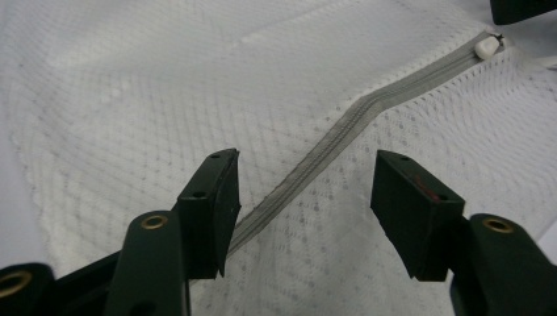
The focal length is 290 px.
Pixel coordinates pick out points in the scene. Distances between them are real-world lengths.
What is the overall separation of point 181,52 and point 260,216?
0.136 metres

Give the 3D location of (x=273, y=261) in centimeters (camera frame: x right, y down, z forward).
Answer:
(-0.2, 4.1, 11.3)

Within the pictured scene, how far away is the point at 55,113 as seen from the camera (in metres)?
0.158

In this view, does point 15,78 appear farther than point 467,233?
Yes

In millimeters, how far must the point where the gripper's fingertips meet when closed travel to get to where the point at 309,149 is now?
23

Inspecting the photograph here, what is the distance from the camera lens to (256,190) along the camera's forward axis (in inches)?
4.66

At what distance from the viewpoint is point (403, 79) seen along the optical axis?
164mm

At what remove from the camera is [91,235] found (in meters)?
0.122

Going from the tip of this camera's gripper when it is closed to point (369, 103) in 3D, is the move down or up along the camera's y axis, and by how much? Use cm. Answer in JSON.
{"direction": "up", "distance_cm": 3.7}

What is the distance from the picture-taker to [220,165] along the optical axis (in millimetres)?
88

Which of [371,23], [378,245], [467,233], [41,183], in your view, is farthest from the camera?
[371,23]

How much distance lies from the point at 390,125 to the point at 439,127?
31 millimetres

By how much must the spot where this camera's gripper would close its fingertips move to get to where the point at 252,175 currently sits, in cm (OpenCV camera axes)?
(-2.1, 0.0, 0.9)

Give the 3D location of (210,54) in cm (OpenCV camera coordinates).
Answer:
(-4.6, -6.9, 19.1)

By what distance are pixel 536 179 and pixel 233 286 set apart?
0.512 feet

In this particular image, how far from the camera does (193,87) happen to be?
0.171 metres

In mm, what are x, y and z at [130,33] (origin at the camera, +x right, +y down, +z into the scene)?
(-105, -88, 200)

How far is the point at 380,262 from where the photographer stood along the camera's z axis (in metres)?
0.104

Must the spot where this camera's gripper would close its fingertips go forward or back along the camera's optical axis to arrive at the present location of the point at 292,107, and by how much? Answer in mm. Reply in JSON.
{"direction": "forward", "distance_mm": 47}

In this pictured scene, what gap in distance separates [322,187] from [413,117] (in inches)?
2.76

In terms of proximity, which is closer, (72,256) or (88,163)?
(72,256)

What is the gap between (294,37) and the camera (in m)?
0.203

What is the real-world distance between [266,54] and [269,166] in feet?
0.325

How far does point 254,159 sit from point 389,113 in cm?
7.7

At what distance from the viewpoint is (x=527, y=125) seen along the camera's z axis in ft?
0.530

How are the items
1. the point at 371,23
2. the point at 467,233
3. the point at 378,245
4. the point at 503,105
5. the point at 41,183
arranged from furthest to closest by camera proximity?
the point at 371,23
the point at 503,105
the point at 41,183
the point at 378,245
the point at 467,233

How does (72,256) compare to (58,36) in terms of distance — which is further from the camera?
(58,36)
